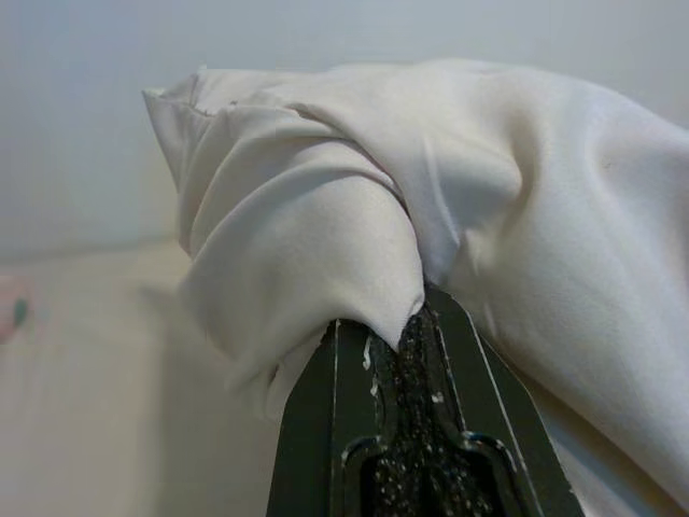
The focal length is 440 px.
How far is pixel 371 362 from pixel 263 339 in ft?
0.12

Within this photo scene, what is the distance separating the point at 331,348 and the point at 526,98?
0.258ft

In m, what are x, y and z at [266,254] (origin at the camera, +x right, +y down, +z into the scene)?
(-0.019, -0.002, 0.105)

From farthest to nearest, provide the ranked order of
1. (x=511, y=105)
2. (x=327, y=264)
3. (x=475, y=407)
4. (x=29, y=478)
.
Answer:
(x=29, y=478) → (x=511, y=105) → (x=327, y=264) → (x=475, y=407)

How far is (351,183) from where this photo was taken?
0.10m

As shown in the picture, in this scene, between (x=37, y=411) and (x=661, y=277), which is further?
(x=37, y=411)

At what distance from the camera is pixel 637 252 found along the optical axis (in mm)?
82

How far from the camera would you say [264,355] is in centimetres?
9.7

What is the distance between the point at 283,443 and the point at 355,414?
0.01m

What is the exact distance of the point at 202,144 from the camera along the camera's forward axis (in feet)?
0.59

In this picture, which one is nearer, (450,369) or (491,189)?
(450,369)

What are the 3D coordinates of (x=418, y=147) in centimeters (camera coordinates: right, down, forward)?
(1.6, -2.6, 9.8)

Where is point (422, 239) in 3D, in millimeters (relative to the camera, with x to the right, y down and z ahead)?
(17, -5, 96)

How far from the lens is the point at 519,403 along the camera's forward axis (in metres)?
0.06

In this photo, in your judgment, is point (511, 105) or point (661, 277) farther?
point (511, 105)

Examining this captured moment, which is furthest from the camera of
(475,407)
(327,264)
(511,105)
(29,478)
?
(29,478)

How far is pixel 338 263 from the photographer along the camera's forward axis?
8.4 centimetres

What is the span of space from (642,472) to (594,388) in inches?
0.58

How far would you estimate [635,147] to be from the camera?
97mm

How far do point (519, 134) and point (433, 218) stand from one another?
0.096 ft

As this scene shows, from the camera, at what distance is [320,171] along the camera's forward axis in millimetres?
99

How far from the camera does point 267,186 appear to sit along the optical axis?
0.10 metres

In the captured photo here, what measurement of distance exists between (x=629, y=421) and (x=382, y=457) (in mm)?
39
